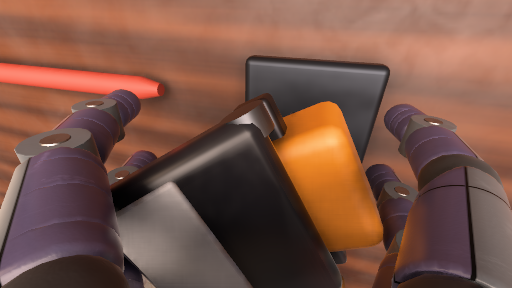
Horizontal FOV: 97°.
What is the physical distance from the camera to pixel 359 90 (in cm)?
17.0

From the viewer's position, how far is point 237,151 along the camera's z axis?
0.09 metres

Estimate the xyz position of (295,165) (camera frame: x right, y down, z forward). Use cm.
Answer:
(1.7, 0.9, 9.7)

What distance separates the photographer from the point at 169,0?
0.621ft

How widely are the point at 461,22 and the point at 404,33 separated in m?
0.03

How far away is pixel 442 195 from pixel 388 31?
0.15 meters

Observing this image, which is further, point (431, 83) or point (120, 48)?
point (120, 48)

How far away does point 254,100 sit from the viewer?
10.1 cm

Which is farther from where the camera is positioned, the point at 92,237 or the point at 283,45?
the point at 283,45

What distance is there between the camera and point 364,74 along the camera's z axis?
16.4 cm

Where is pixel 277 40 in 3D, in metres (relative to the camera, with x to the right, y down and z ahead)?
(0.017, -0.084, 0.184)

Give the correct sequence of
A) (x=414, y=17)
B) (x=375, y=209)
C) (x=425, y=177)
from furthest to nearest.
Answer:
1. (x=414, y=17)
2. (x=375, y=209)
3. (x=425, y=177)

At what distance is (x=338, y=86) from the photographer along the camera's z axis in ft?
0.56

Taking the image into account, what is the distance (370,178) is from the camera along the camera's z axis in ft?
0.51

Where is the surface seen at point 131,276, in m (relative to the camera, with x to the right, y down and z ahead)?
(-0.047, 0.050, 0.085)

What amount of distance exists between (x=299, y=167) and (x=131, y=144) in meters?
0.25

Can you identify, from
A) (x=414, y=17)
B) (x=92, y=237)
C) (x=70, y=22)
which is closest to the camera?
(x=92, y=237)

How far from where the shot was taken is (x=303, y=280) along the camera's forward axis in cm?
10.9

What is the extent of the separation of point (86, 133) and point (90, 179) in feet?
0.09

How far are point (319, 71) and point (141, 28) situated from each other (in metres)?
0.16

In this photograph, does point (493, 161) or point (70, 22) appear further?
point (70, 22)

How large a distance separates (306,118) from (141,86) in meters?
0.17

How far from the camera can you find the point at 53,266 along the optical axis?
0.04 meters
